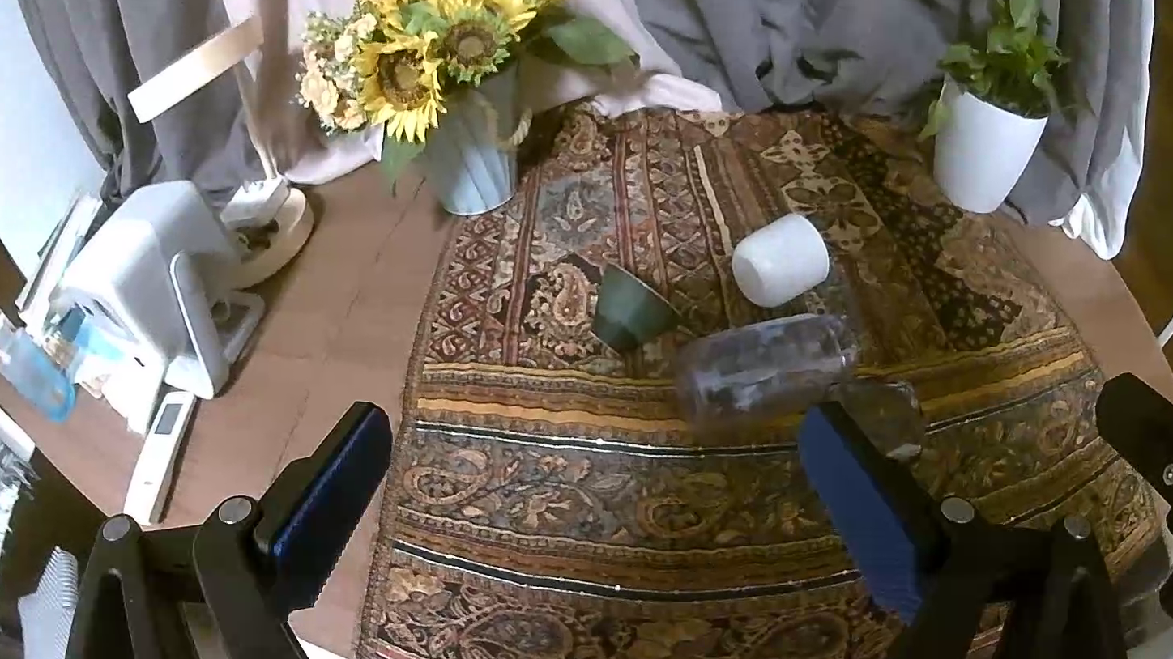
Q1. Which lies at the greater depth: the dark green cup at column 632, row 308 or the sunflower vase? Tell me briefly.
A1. The sunflower vase lies farther out.

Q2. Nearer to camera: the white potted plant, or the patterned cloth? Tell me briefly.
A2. I'd say the patterned cloth.

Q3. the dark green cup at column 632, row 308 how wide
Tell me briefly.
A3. I'd estimate 5.7 cm.

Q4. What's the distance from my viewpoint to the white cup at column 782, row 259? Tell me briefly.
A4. Roughly 38.5 cm from the viewpoint.

